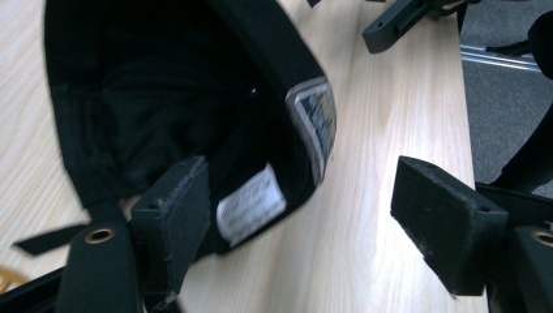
Which has the larger depth value, the surface at (416, 34) or the surface at (328, 282)?
=> the surface at (416, 34)
Tell me the distance from the viewpoint to the surface at (65, 108). Use centimetres.
=> roughly 22.8 cm
Could you check which is nearer to the camera, the surface at (433, 261) or the surface at (355, 111)?
=> the surface at (433, 261)
Depth to the surface at (270, 116), please. Use centimetres.
=> roughly 23.0 cm
Give me the range from the camera to the surface at (298, 287). Use centimetres.
=> roughly 17.6 cm
